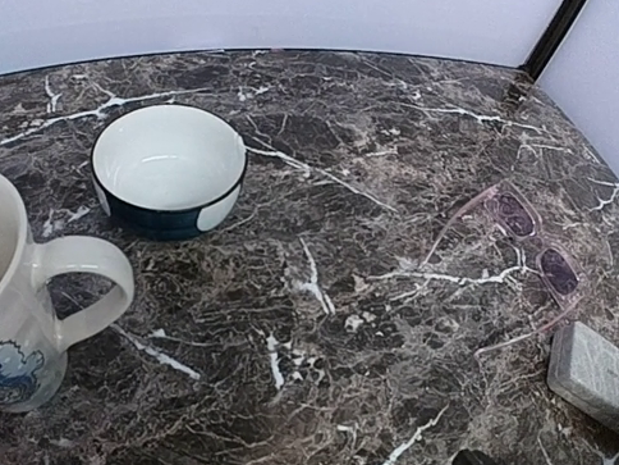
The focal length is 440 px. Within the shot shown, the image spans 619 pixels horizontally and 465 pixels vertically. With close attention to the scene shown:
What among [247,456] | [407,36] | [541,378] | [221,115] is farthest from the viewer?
[407,36]

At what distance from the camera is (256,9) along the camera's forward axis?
507 millimetres

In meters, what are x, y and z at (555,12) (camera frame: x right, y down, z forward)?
(0.499, -0.437, 0.712)

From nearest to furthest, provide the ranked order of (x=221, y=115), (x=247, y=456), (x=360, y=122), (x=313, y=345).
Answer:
(x=247, y=456), (x=313, y=345), (x=221, y=115), (x=360, y=122)

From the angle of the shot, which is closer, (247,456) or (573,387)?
(247,456)

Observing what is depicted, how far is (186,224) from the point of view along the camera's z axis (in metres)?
0.282

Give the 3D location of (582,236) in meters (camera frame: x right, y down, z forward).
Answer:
(0.353, 0.001, 0.493)

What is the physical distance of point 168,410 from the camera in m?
0.253

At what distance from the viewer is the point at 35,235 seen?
0.974 feet

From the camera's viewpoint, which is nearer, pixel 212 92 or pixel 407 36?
pixel 212 92

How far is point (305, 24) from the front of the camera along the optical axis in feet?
1.816

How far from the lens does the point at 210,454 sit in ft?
0.800

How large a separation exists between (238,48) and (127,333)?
417mm

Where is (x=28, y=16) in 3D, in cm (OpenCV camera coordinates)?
(-30.3, -24.7, 37.6)

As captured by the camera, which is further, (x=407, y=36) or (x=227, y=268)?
(x=407, y=36)

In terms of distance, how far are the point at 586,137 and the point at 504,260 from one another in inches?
21.03

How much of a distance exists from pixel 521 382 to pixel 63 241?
1.181 feet

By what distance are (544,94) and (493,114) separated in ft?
0.770

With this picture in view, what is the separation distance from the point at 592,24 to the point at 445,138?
512 millimetres

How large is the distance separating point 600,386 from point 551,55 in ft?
2.392

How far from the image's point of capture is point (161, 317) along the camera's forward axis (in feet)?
0.950

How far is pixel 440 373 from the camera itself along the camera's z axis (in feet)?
1.063

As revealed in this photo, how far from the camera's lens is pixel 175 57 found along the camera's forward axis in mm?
479
